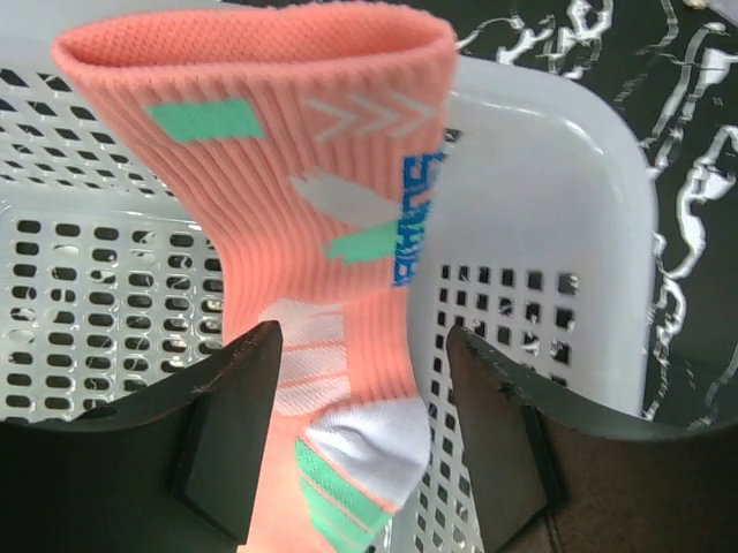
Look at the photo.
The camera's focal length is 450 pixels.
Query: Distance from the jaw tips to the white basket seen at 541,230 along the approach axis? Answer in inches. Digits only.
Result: 0.7
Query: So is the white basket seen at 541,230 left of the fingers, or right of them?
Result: right
